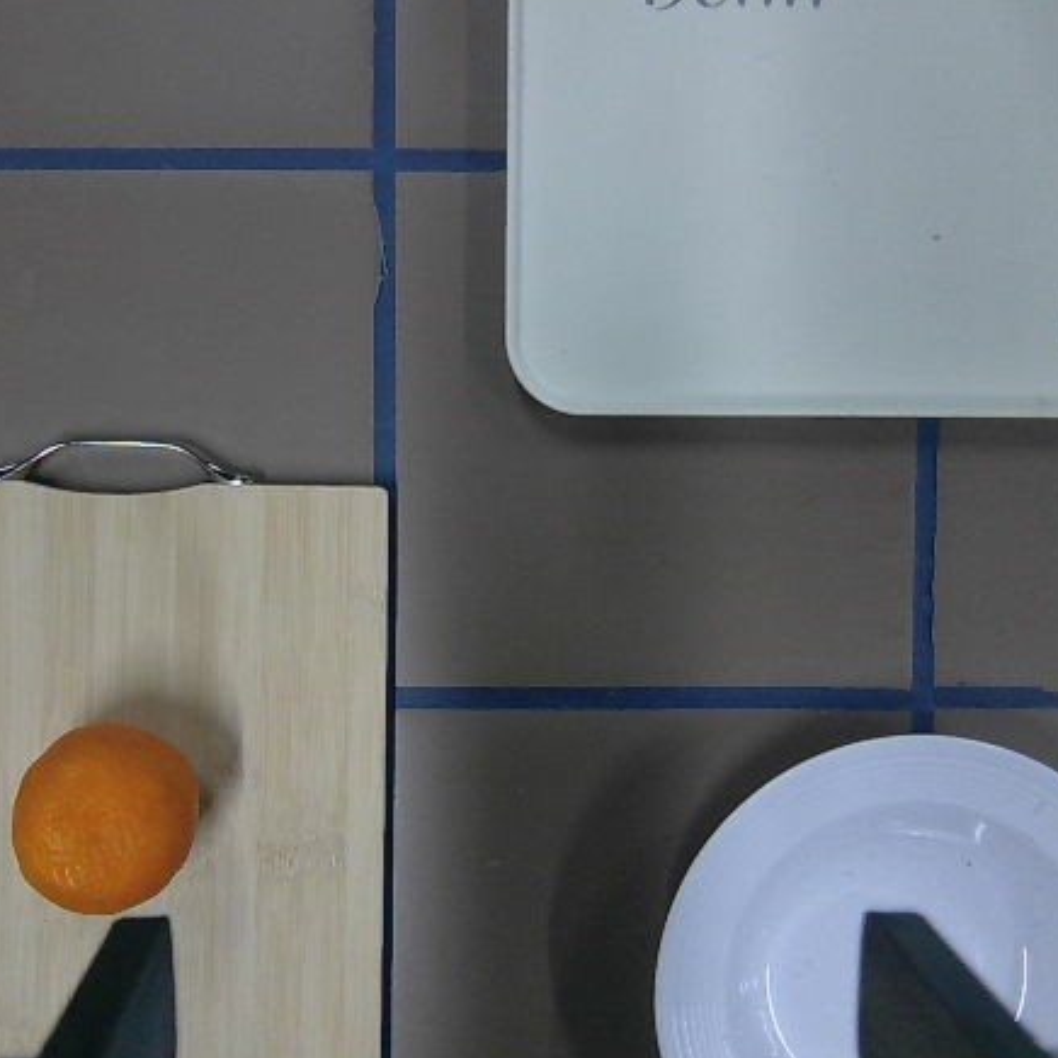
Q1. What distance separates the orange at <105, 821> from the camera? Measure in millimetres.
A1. Around 424 millimetres.

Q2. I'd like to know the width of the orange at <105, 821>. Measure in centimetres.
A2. Approximately 7.0 centimetres.

